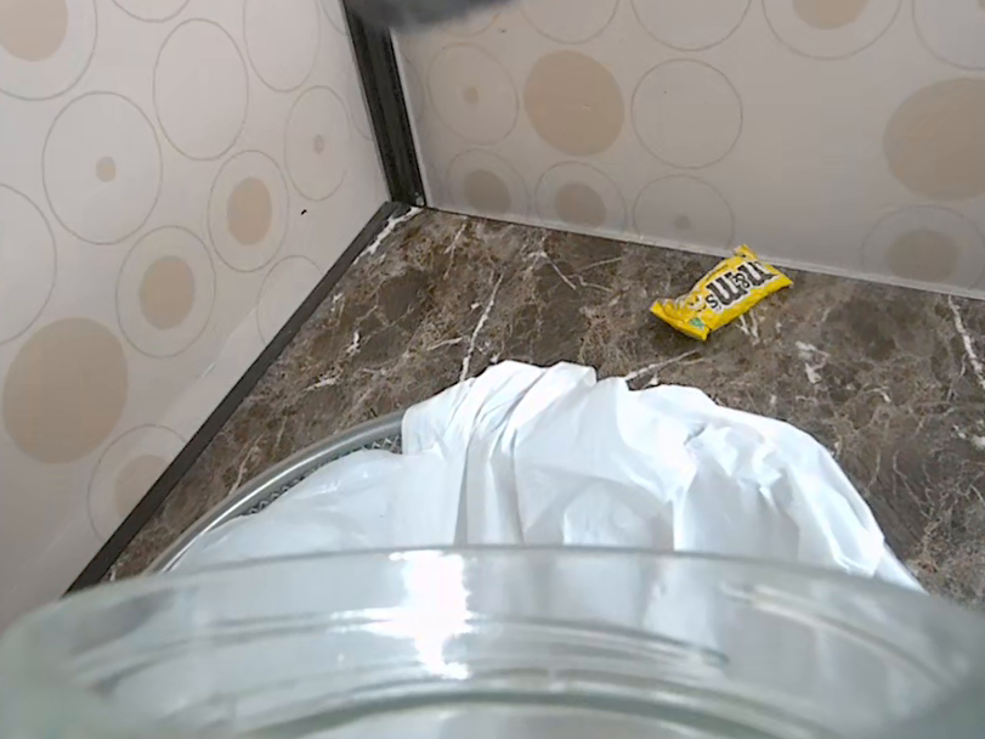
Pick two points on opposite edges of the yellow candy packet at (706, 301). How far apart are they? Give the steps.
True size ≈ 10.4 cm
Edge pixels: (670, 324), (767, 264)
Size in the image = √((767 − 670)² + (324 − 264)²) = 114 px
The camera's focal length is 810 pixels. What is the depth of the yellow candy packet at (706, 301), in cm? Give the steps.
Depth = focal length × true size ÷ size in the image = 810 × 10.4 ÷ 114 = 73.9 cm
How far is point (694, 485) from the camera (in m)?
0.253
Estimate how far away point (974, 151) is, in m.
0.667
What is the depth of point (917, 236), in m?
0.734
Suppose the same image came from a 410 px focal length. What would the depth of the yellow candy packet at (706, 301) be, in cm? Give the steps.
Depth = focal length × true size ÷ size in the image = 410 × 10.4 ÷ 114 = 37.4 cm
